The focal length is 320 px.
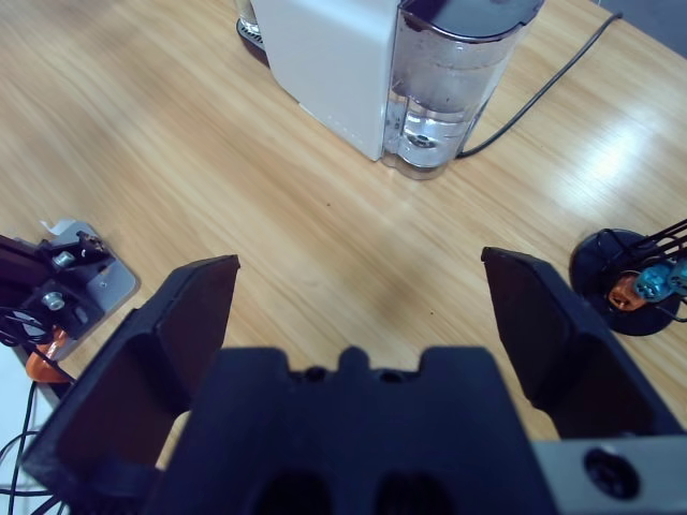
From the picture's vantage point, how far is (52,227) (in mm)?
349

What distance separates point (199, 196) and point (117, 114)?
0.169 metres

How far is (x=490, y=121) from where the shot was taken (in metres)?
0.382

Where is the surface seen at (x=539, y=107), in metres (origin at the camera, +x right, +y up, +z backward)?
(0.228, 0.202, -0.387)

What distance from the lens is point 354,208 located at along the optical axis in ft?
1.152

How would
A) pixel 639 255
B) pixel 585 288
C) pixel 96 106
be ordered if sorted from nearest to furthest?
pixel 639 255, pixel 585 288, pixel 96 106

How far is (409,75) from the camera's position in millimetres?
246

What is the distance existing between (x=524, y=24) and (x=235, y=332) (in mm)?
335

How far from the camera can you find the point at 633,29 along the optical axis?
1.391 ft

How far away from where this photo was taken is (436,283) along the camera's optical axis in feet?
1.068

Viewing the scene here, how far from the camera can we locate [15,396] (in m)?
0.298

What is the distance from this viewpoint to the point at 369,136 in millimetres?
332

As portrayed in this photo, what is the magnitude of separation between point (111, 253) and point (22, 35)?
1.433ft

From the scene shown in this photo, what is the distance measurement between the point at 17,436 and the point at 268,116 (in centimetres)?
42.1

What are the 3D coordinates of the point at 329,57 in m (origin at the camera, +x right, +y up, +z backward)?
(-0.021, 0.194, -0.286)

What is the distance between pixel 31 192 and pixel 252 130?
10.57 inches

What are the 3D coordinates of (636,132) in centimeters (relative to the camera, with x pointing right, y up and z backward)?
(34.2, 17.0, -37.6)

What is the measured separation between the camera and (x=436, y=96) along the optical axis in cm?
25.2

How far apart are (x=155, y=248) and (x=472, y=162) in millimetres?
364

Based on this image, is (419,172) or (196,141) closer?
(419,172)

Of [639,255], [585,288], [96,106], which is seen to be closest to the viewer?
[639,255]

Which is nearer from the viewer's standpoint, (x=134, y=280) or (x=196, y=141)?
(x=134, y=280)
